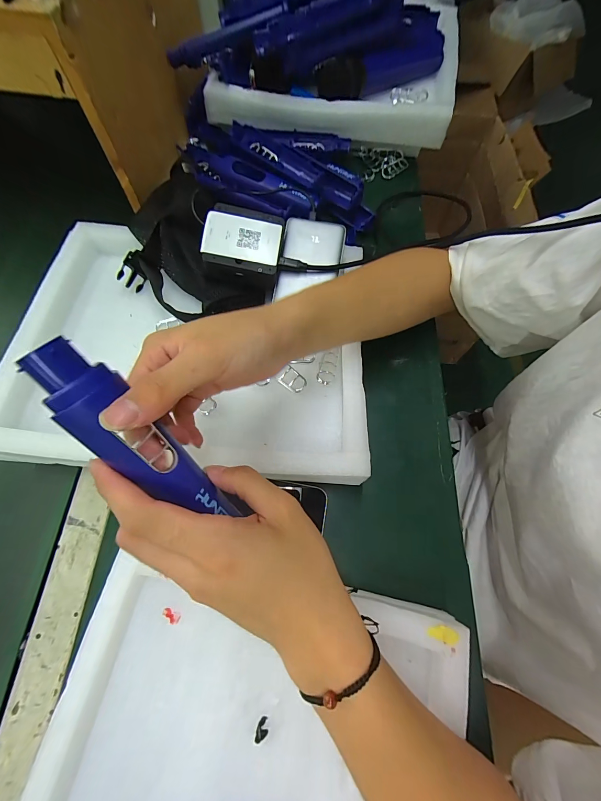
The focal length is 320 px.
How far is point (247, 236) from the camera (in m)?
0.33
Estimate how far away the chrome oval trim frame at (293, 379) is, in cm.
34.4
